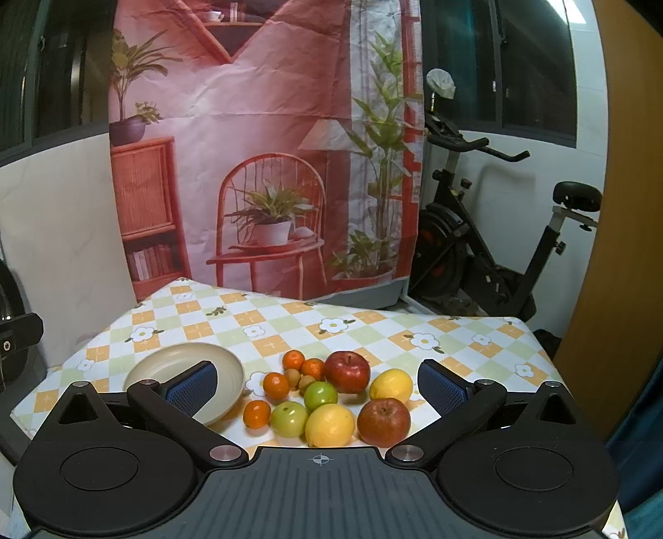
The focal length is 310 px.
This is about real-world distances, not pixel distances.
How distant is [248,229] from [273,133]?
0.352m

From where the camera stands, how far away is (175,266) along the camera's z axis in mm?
974

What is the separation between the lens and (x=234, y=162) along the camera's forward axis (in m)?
0.936

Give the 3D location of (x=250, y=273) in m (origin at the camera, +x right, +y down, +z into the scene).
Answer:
(-0.248, -0.062, 1.131)

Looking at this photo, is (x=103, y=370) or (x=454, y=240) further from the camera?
(x=454, y=240)

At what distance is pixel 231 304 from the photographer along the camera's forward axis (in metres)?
0.688

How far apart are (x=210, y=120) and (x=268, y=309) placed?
0.647 metres

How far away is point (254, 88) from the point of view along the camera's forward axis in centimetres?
85.3

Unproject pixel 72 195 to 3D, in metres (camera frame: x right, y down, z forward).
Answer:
(-0.992, -0.384, 0.917)

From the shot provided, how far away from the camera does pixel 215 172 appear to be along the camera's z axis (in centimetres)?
92.0

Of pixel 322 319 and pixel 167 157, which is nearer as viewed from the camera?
pixel 322 319

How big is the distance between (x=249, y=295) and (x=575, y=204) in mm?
1098

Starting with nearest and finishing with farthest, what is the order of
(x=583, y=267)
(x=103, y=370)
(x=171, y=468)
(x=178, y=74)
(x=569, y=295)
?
(x=171, y=468), (x=103, y=370), (x=178, y=74), (x=583, y=267), (x=569, y=295)

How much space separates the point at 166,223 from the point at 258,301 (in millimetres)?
471

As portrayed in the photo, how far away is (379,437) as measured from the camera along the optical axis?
332 millimetres

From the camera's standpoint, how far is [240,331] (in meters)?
0.591

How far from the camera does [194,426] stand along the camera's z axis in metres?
0.066

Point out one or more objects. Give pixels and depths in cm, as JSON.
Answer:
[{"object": "plate", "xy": [182, 360], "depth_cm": 48.4}, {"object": "exercise bike", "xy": [500, 285], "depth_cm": 110.8}]
